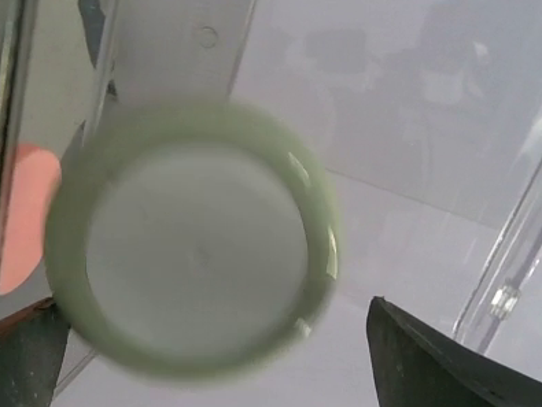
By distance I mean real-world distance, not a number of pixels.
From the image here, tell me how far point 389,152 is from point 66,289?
46.5 cm

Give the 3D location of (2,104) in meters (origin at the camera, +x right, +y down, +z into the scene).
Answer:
(-0.052, -0.019, 0.102)

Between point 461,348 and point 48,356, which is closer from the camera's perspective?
point 461,348

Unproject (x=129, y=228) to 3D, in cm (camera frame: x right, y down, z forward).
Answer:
(-3.5, 0.6, 13.2)

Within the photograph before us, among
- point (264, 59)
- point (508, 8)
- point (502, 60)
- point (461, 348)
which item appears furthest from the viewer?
point (264, 59)

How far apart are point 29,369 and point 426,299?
19.78 inches

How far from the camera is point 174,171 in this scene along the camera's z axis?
0.13 m

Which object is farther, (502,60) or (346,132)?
(346,132)

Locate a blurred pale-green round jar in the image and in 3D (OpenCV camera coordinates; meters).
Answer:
(194, 241), at (-0.019, 0.010, 0.134)

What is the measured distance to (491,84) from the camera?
0.45 meters

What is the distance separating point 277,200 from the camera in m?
0.14

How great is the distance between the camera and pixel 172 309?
0.443ft

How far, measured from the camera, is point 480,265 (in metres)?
0.59

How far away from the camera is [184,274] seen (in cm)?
13.5

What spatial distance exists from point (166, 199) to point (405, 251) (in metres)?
0.49

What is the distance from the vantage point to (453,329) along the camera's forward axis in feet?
1.82

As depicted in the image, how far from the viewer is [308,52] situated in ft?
1.57

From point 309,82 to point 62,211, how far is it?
1.329ft
